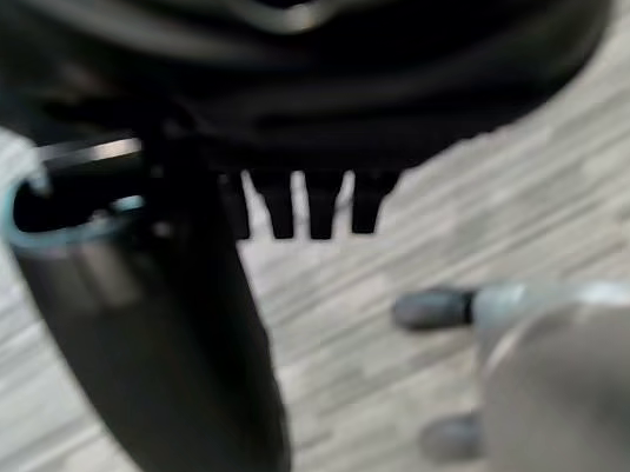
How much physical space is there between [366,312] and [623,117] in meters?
0.491

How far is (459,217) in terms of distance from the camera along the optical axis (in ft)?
1.880

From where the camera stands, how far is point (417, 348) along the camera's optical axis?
1.777 feet

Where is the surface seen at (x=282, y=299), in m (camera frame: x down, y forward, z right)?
(0.108, 0.600, -0.056)

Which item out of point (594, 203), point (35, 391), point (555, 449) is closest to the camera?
point (555, 449)

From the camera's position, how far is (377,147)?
2.55 inches

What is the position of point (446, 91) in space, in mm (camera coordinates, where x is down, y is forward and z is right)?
(-21, 52, 19)

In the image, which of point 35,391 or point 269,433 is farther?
point 35,391

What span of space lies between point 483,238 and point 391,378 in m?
0.266

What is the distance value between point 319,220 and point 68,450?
85.2 cm

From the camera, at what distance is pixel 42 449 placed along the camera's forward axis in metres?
0.718

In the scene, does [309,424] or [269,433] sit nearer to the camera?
[269,433]

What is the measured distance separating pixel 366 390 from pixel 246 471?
1.730 ft

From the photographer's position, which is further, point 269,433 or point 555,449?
point 555,449

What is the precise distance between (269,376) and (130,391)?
2.8 cm

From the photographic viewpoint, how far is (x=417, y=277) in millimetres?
575

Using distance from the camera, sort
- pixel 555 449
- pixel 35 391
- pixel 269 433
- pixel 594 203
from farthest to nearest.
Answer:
pixel 35 391, pixel 594 203, pixel 555 449, pixel 269 433

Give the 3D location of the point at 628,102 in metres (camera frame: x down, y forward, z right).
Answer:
(-0.202, 0.534, 0.476)

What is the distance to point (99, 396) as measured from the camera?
62mm

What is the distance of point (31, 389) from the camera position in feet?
2.406

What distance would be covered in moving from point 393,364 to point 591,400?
1.297ft

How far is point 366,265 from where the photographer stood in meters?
0.566

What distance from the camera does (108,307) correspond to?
2.07 inches
